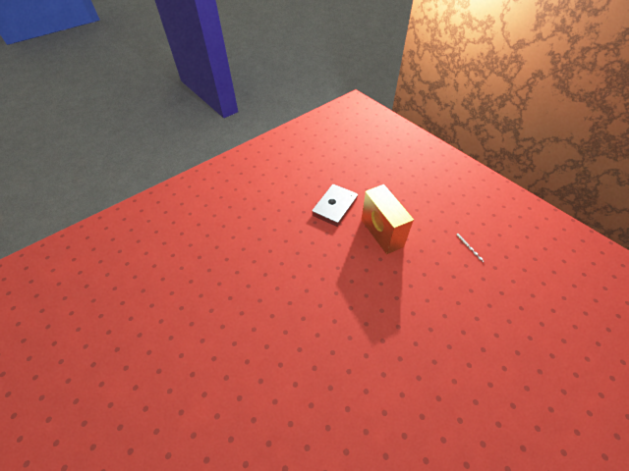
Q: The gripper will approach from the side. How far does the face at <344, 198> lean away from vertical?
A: 90°.
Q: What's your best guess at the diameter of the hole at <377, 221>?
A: 3.9 cm.
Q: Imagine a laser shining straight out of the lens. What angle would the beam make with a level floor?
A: 53°.
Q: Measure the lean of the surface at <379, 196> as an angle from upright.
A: 90°.
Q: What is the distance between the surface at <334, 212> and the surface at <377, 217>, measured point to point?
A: 9.0 cm.
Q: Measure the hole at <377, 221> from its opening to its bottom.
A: 0.5 cm.
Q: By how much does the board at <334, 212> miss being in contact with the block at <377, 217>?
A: 3.1 cm.
